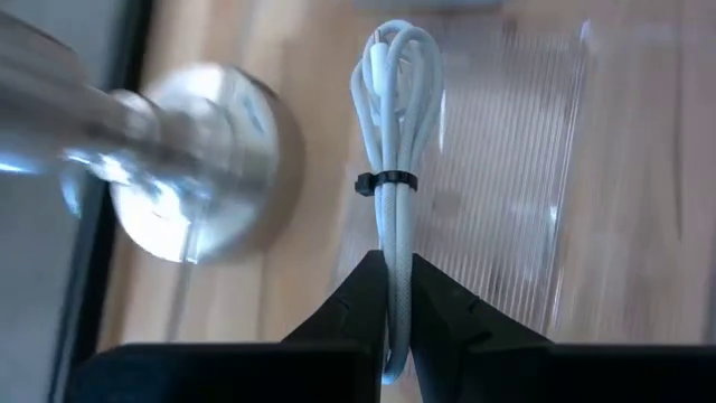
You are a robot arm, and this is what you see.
Operator: From the camera, how far is the spot at pixel (351,71)? No need to be exact. Tell me briefly.
Robot: 24 cm from the camera.
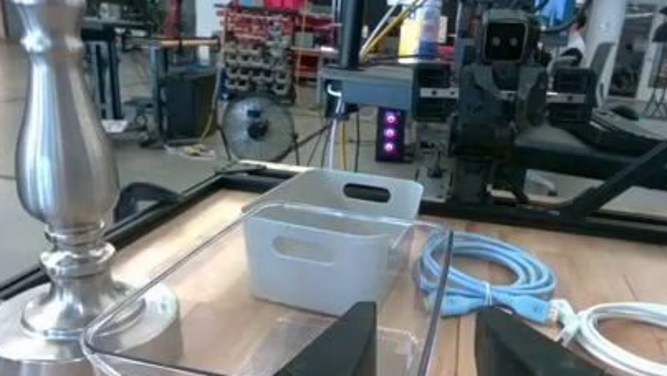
Operator: From the camera, how far is the spot at pixel (566,269)? No need to be exact. Tell me briefly.
Robot: 59 cm from the camera.
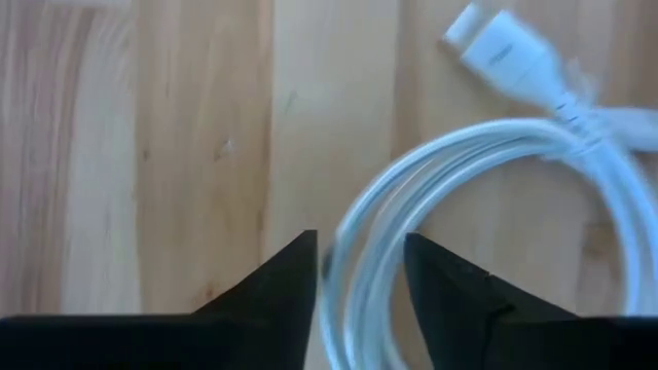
Operator: From the camera, how far is the spot at pixel (362,137)? No need to be exact. Tell me briefly.
Robot: 12 cm from the camera.
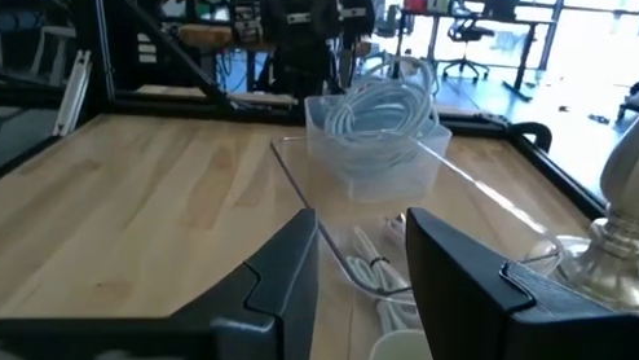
Operator: From the camera, how far is the spot at pixel (503,161)? No need to be exact. Tell me briefly.
Robot: 67 cm from the camera.
